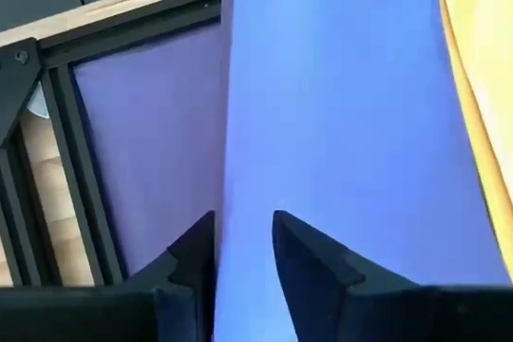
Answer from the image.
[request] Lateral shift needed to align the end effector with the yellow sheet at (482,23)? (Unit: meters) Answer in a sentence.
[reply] Relative to the jaws, the side-to-side position of the yellow sheet at (482,23) is 0.149 m to the right.
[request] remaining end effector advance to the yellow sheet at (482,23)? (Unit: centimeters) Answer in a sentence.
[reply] The axial distance from the jaws to the yellow sheet at (482,23) is 11.1 cm.
